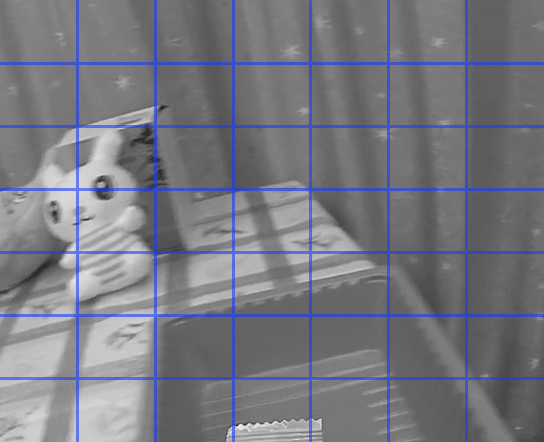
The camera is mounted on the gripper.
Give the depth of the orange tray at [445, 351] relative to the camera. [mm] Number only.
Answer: 337
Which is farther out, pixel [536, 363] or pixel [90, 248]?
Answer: pixel [536, 363]
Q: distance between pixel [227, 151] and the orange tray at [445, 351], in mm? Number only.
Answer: 645
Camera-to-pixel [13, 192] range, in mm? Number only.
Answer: 736
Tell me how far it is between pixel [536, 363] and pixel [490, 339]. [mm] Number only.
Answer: 141
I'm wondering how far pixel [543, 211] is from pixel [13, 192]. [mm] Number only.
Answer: 888
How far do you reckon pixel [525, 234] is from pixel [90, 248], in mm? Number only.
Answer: 751
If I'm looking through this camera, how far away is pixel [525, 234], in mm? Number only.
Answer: 920
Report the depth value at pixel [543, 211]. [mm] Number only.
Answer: 891
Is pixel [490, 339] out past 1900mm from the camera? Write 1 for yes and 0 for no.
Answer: 0
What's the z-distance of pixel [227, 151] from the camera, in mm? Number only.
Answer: 918
